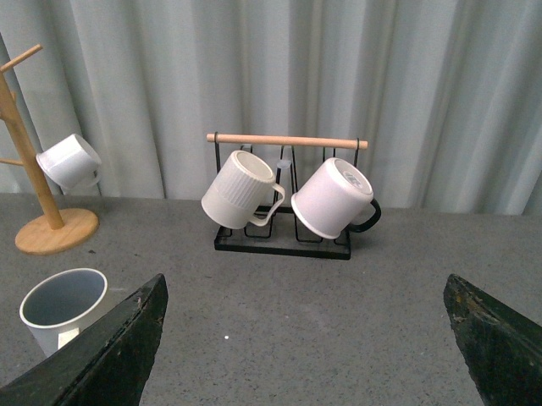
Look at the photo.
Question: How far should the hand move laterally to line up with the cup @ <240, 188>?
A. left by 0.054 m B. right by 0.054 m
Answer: A.

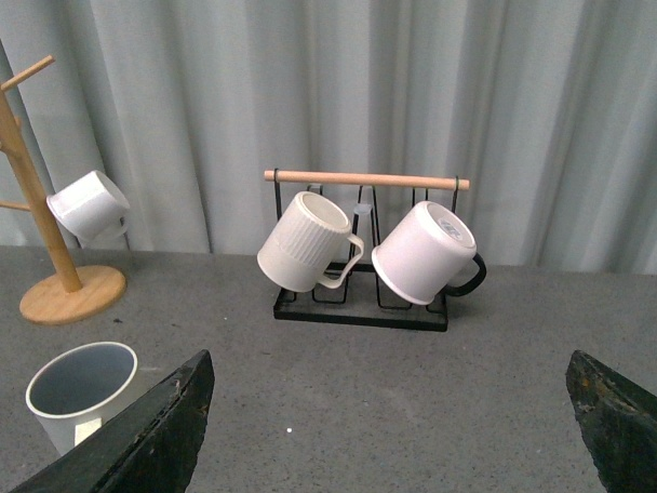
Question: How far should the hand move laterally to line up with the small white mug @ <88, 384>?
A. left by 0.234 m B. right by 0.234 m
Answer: A.

